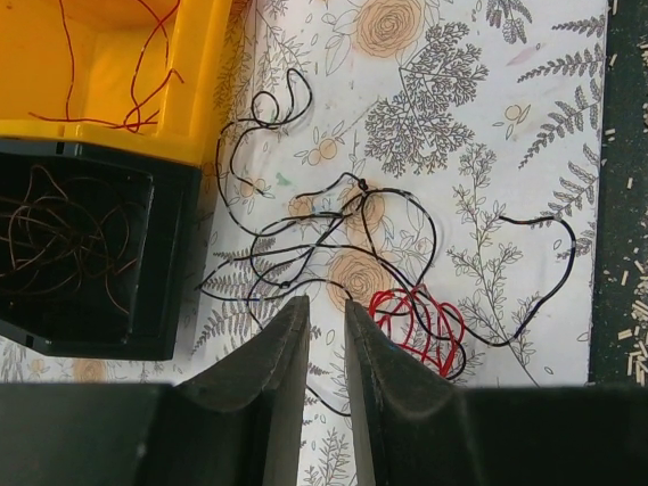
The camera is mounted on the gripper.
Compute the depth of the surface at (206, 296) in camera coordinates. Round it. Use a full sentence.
Seen from the camera, the surface at (206, 296) lies at a depth of 30 cm.
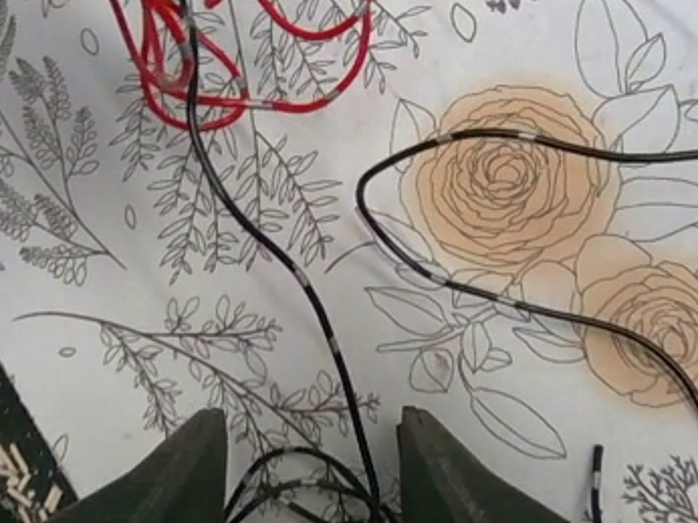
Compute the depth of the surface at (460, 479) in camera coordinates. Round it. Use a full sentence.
Seen from the camera, the surface at (460, 479) lies at a depth of 11 cm.
